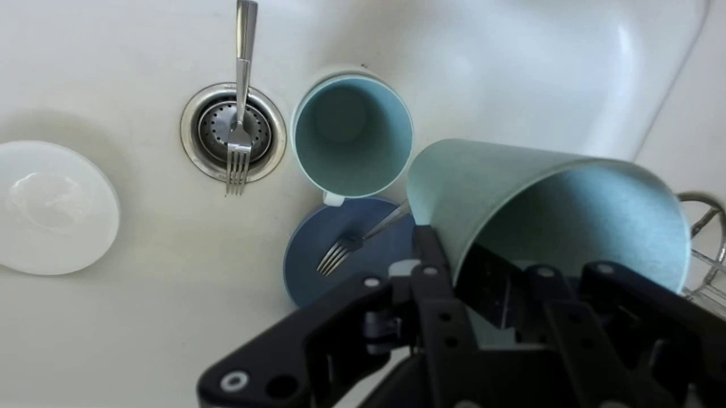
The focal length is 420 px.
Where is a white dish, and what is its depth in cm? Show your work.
Position in the image: (53, 209)
Edges: (60, 145), (60, 274)
Span in pixels = 274 - 145 = 129 px
Physical span ≈ 13.7 cm
Distance = focal length * physical span / span in pixels = 420 * 13.7 / 129 = 44.6 cm
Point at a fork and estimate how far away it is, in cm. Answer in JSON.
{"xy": [242, 107], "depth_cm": 45.1}
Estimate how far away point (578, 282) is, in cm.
12.3
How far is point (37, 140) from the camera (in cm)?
42.5
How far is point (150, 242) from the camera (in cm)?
48.8
